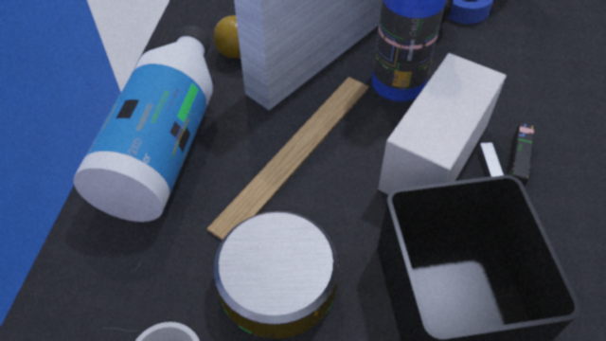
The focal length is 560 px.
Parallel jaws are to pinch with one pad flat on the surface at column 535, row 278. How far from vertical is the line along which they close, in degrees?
90 degrees
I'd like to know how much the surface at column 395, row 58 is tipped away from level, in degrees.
90 degrees
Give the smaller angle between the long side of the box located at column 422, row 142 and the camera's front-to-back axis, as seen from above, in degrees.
33 degrees
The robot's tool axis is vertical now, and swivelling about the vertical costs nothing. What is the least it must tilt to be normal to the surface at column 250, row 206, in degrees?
0 degrees
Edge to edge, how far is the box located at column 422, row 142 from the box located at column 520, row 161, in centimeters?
2.4 centimeters
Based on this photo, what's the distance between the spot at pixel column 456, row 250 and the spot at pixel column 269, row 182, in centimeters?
15.6 centimeters
